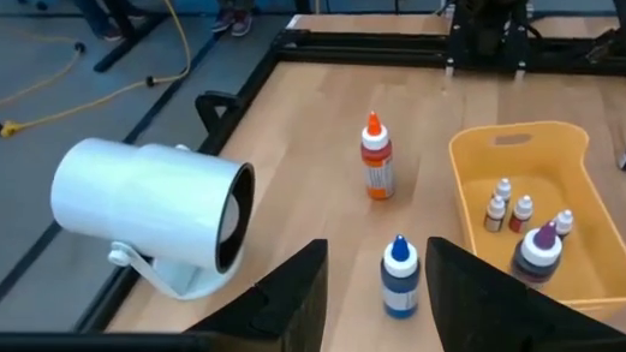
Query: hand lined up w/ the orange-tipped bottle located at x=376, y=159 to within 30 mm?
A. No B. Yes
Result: A
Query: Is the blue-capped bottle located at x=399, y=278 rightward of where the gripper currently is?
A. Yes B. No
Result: A
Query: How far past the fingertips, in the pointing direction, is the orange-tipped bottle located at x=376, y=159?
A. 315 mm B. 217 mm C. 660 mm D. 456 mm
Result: A
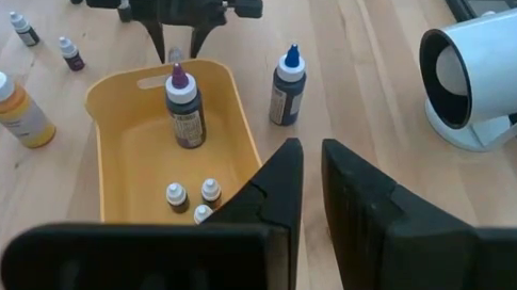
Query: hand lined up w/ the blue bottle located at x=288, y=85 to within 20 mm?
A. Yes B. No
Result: B
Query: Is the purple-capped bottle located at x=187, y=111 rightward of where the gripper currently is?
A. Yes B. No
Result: B
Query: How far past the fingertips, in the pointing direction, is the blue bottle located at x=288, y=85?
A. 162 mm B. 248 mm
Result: B
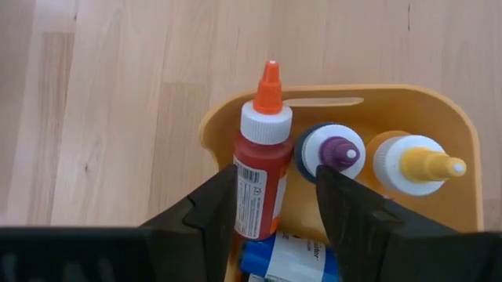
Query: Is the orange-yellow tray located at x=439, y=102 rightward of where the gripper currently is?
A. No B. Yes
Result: B
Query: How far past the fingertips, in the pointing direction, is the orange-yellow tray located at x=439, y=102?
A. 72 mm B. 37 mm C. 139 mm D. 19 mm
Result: B
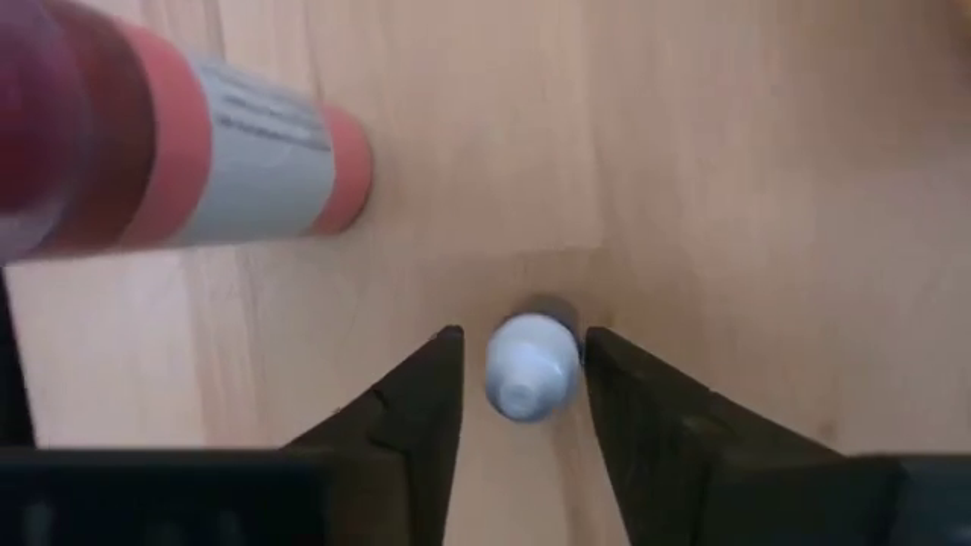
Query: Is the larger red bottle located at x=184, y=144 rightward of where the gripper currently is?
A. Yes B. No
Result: B
